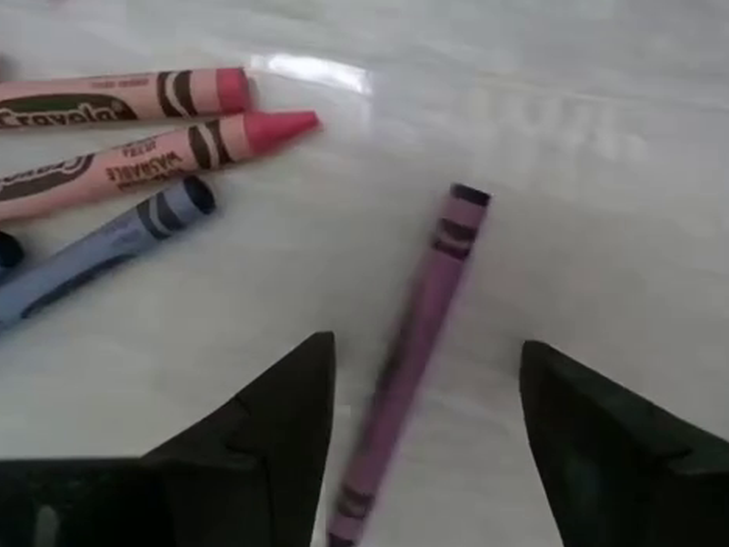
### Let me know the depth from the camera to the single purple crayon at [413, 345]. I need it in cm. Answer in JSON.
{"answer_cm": 10.2}

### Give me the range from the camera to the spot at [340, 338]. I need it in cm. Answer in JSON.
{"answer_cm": 10.5}

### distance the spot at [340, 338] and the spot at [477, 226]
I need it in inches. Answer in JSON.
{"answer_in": 1.4}

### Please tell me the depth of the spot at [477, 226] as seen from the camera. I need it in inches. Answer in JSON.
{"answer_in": 3.8}

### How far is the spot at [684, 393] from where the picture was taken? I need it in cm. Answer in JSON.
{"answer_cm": 10.0}

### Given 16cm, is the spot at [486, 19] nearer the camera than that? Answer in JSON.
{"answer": true}

